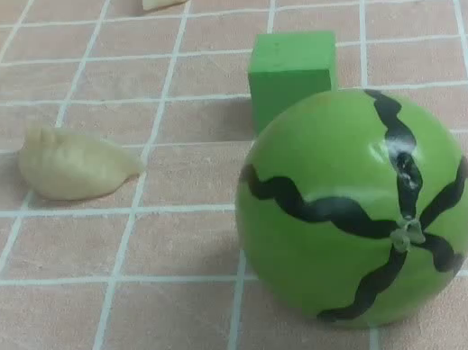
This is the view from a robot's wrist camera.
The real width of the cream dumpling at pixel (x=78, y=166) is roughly 2.9 cm.
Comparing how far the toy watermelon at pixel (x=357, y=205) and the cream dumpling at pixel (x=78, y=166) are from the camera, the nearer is the toy watermelon.
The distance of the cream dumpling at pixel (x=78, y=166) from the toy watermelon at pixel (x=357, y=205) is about 15.3 cm.
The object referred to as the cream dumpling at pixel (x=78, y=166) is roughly 4.9 cm long.
